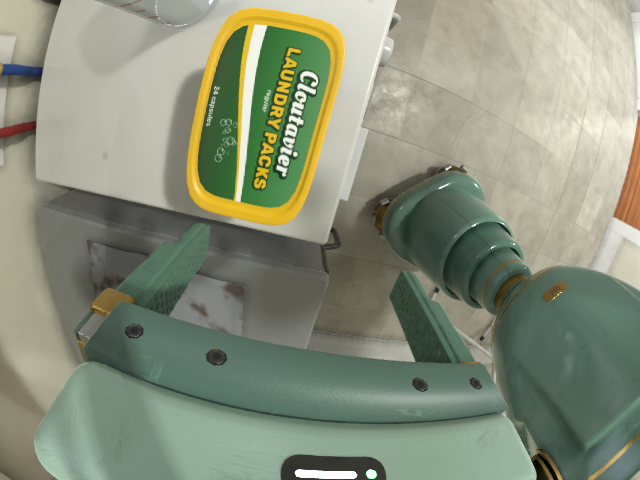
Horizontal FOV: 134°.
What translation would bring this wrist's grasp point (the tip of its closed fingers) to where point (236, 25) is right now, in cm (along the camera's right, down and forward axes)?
(-5.8, -18.5, 1.2)

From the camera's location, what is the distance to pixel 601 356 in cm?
23.8

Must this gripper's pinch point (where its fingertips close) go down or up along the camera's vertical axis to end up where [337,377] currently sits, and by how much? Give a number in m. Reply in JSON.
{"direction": "down", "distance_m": 0.018}

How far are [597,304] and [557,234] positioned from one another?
1546 mm

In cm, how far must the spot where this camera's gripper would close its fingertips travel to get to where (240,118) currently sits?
13.1

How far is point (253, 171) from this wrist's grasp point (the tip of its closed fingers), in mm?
105

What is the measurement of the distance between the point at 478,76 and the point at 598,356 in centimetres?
126.7

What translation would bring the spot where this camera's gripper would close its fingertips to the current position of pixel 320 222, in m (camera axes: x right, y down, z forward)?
(0.009, -0.037, 0.209)

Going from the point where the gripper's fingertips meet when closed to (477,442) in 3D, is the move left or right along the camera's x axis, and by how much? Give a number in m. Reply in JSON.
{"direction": "right", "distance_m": 0.045}

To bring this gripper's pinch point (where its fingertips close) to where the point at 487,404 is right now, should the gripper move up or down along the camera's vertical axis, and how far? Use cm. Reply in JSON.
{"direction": "down", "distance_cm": 3.2}

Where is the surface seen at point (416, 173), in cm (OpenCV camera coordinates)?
(44.8, -30.9, 118.7)

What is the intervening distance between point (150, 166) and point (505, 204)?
1584 millimetres

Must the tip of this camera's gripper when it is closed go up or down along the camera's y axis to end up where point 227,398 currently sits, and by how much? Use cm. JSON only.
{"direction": "down", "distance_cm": 1.7}

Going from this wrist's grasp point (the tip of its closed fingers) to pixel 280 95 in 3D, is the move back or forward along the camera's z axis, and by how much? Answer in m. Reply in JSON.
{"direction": "forward", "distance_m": 0.039}

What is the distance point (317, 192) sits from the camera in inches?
13.55

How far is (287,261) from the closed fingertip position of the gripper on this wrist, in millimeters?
264

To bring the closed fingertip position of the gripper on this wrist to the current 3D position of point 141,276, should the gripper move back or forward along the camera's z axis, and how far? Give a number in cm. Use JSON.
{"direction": "back", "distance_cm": 6.8}

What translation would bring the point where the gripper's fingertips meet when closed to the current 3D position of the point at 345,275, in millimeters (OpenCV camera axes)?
(139, 169, 1237)

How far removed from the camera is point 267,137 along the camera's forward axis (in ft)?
0.671

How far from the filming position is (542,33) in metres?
0.848
